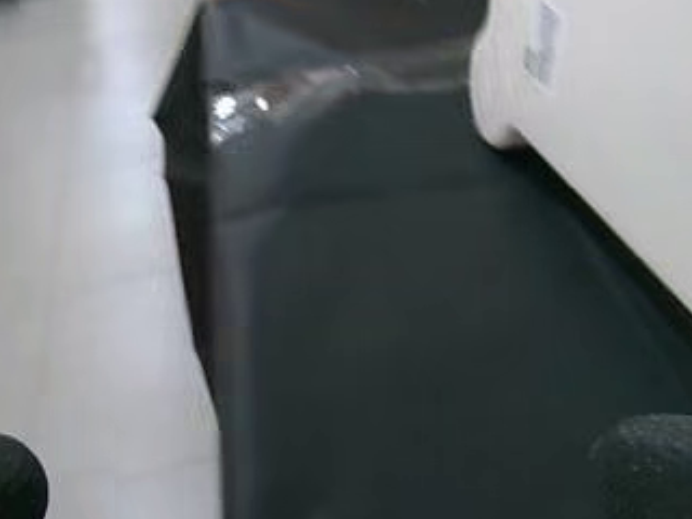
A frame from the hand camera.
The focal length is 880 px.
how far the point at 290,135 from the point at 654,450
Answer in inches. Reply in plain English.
My estimate is 15.6 inches.
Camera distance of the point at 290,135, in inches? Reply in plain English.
Its depth is about 18.7 inches.
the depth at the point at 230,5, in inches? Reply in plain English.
Its depth is about 26.4 inches.
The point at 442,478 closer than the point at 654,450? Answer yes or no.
No
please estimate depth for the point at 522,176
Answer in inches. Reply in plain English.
I'd estimate 16.4 inches.
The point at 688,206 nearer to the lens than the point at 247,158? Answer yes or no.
Yes
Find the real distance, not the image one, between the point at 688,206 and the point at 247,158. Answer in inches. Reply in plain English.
Around 9.1 inches.
